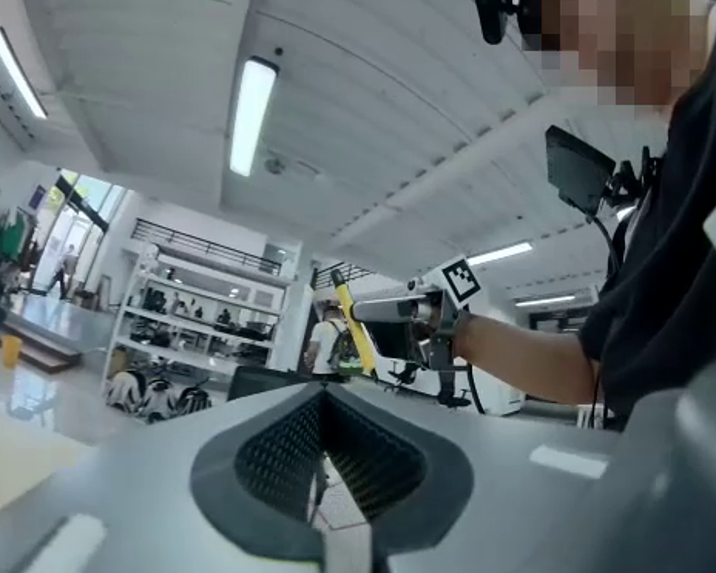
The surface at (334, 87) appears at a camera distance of 1.4 m.
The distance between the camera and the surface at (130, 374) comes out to 1.6 m.
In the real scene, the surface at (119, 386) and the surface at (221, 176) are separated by 2.5 m, point to point.
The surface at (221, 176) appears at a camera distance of 2.2 m.
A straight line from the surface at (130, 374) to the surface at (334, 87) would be 3.2 m long.
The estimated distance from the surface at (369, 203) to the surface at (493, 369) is 2.8 m.
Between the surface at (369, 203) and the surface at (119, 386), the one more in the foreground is the surface at (119, 386).
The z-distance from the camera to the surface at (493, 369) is 0.3 m.
